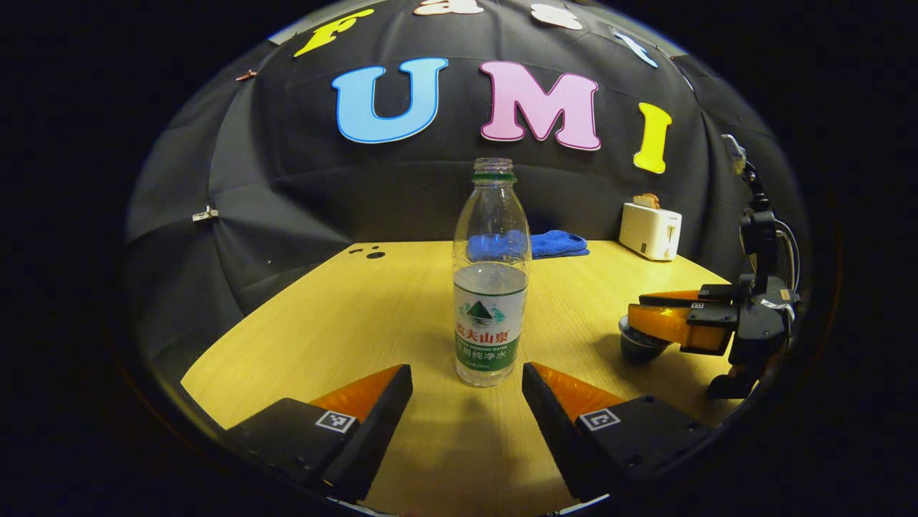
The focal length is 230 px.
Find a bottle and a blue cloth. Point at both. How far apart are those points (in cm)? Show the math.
Bottle: pixel (492, 248), depth ≈ 14.7 cm
Blue cloth: pixel (556, 243), depth ≈ 55.8 cm
Difference across the image ≈ 23.5 cm
Depth difference = 55.8 − 14.7 = 41.1 cm
Straight-line distance = √(difference across the image² + depth difference²) = √(23.5² + 41.1²) = 47.3 cm
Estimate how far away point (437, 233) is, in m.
0.646
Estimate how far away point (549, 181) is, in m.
0.562
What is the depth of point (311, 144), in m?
0.473
